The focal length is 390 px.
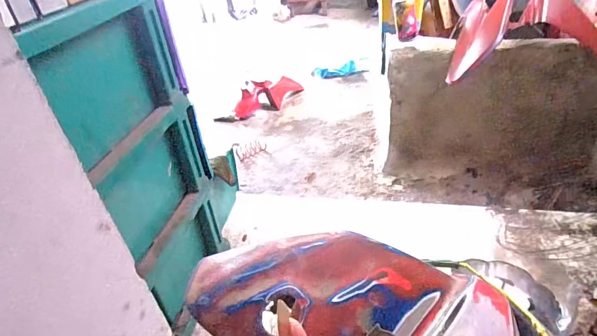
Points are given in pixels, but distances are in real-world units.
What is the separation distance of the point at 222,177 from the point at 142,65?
1.234ft

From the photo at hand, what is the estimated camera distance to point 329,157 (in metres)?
1.487

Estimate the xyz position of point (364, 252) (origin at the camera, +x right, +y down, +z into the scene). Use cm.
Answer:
(4.6, 5.9, 27.1)

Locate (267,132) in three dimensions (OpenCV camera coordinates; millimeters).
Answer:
(-136, -160, 1731)

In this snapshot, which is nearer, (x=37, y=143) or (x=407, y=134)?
(x=37, y=143)

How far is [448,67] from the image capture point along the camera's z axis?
3.820ft

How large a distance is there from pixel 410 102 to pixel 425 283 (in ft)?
3.436

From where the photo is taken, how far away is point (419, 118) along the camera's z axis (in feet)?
4.128

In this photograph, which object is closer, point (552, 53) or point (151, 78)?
point (151, 78)

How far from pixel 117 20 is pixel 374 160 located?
105.8cm

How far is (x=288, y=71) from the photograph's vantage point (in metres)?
2.276

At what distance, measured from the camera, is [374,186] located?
1355 mm

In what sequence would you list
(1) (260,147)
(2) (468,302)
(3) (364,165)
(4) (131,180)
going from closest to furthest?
(2) (468,302)
(4) (131,180)
(3) (364,165)
(1) (260,147)

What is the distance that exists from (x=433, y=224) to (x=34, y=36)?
39.46 inches

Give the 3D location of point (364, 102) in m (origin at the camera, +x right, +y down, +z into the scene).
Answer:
(0.313, -0.310, 1.825)

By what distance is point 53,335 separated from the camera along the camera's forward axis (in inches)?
11.57

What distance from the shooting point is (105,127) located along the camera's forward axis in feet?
1.907

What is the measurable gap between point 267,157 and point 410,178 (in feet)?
1.891

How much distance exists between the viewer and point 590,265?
2.924ft

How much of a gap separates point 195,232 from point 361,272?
2.011ft

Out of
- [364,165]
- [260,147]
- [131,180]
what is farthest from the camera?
[260,147]

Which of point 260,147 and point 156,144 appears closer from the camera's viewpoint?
point 156,144

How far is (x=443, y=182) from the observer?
4.146 ft
